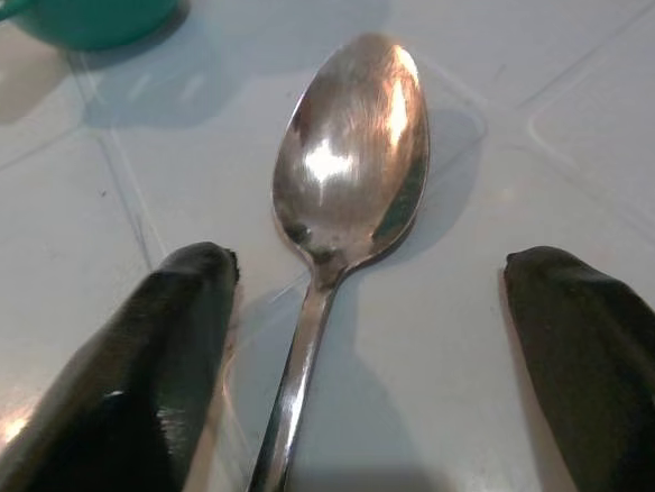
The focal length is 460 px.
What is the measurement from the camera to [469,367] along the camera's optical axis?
98 mm

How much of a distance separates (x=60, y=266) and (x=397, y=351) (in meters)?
0.093

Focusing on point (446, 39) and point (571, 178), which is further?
point (446, 39)

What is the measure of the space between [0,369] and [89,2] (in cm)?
12.6

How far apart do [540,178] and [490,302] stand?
0.134 feet

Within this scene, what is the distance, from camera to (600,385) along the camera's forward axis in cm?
6.7

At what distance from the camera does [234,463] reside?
9.0 cm

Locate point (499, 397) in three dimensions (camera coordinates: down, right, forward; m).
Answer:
(0.031, 0.035, 0.094)

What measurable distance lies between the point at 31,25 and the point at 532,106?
176 mm

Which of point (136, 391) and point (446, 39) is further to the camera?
point (446, 39)

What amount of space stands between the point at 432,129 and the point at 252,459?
0.102 m

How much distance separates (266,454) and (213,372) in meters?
0.019

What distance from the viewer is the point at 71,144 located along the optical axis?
6.06 inches

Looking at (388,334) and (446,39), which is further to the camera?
(446,39)

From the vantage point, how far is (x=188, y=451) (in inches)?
2.91

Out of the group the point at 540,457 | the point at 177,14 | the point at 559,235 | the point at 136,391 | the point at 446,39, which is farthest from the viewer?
the point at 177,14

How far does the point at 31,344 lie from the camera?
11.2 centimetres

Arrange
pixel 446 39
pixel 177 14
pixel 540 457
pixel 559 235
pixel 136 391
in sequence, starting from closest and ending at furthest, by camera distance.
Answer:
pixel 136 391 → pixel 540 457 → pixel 559 235 → pixel 446 39 → pixel 177 14

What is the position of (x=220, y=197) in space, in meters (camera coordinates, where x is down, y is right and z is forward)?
(-0.014, -0.031, 0.131)

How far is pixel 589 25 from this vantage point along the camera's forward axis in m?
0.155

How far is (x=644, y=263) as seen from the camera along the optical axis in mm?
106

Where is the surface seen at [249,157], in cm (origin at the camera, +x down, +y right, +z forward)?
(-2.7, -2.4, 13.9)

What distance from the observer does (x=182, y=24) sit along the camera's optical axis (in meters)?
0.188
